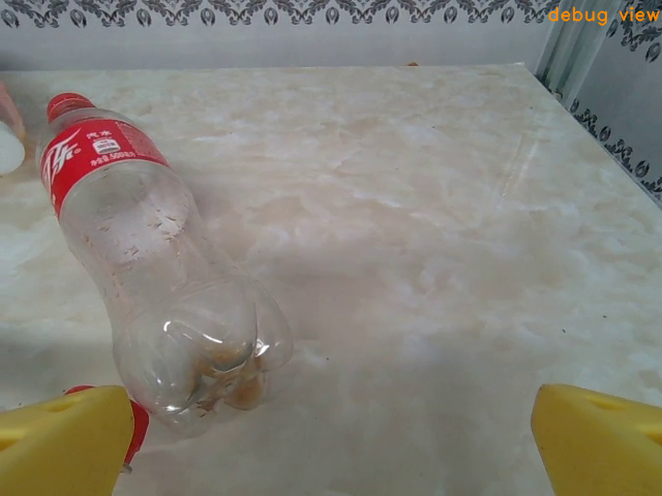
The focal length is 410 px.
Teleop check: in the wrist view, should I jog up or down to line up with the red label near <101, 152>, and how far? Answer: 3.2 centimetres up relative to the gripper axis.
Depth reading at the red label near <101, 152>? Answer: About 19.1 centimetres from the camera.
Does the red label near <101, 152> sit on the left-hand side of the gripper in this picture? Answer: Yes
